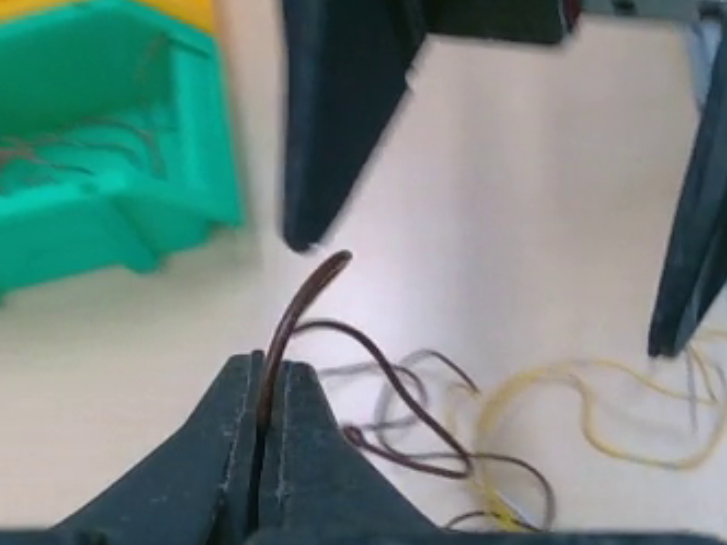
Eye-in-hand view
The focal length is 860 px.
**From this vantage point, how far off is pixel x=697, y=178?**
about 6.0 inches

**From this vantage point, how far off is pixel x=445, y=272?**
about 16.3 inches

**From this vantage point, how far off is pixel x=101, y=136?**
about 18.8 inches

**From this vantage point, how far off is pixel x=699, y=421?**
about 14.4 inches

**From this vantage point, how far off is pixel x=636, y=244?**
about 16.0 inches

**From this vantage point, how far off is pixel x=513, y=320?**
about 15.6 inches

**Distance, pixel x=636, y=244 to pixel x=513, y=320?**
about 2.7 inches

**Find the distance between pixel x=526, y=522 and the camera.**
about 14.0 inches

